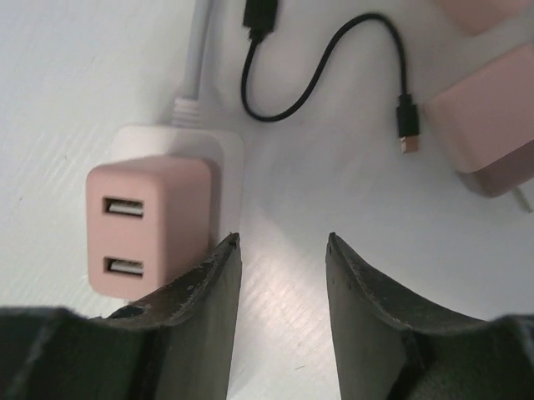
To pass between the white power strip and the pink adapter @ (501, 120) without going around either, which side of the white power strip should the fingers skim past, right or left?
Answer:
right
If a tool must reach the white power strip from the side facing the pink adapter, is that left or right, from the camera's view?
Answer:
right
